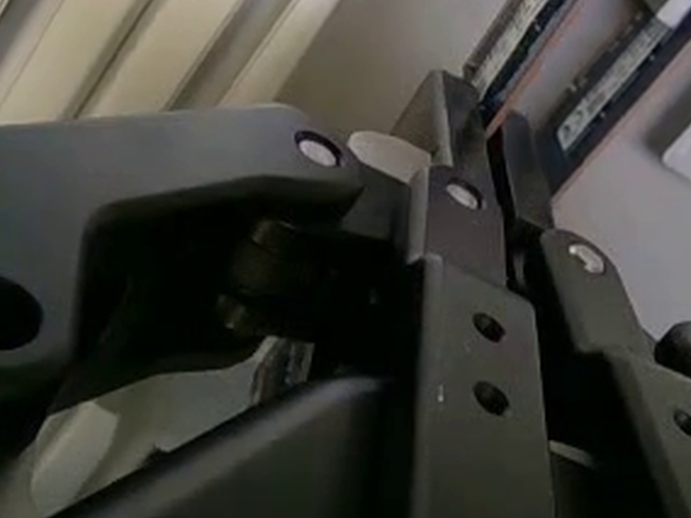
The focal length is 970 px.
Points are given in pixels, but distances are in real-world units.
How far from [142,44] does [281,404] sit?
0.473ft

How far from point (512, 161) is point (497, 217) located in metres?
0.023

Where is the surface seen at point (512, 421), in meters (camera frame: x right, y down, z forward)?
(0.014, 0.014, 0.082)

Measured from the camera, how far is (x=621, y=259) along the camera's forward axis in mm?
231

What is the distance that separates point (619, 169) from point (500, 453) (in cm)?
15.3

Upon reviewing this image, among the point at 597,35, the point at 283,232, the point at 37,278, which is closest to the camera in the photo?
the point at 37,278

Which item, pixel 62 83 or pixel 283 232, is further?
pixel 62 83

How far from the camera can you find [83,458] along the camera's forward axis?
278 mm

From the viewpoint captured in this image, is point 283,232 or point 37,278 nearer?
point 37,278

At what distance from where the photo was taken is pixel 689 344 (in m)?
0.114

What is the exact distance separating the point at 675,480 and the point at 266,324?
4.6 centimetres

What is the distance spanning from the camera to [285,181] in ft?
0.343

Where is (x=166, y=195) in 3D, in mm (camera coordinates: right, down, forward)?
(-16, -6, 90)

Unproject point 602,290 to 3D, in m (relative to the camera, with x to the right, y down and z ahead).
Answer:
(0.033, 0.004, 0.123)

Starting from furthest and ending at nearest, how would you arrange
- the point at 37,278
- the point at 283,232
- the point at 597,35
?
the point at 597,35 > the point at 283,232 > the point at 37,278

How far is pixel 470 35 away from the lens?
0.199 meters

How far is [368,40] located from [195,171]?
0.114 metres

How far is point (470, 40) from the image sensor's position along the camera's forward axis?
0.200m

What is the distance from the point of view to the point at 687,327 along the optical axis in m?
0.118

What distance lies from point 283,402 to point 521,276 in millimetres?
51

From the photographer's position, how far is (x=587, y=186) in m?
0.219

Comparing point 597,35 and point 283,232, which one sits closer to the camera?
point 283,232

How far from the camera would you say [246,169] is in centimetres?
10.1
